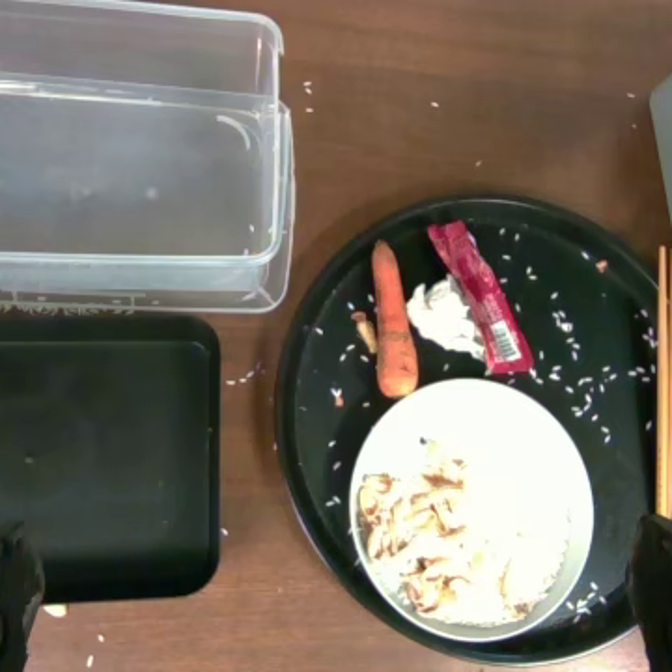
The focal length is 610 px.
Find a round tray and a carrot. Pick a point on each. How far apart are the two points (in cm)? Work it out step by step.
Round tray: pixel (544, 249), depth ≈ 52.4 cm
Carrot: pixel (398, 351), depth ≈ 45.6 cm
Gap across the image ≈ 15.9 cm
Depth gap = 52.4 − 45.6 = 6.8 cm
Total distance = √(gap across the image² + depth gap²) = √(15.9² + 6.8²) = 17.3 cm
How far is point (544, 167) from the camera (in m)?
0.551
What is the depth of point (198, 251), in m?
0.480
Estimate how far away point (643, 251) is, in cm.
54.6
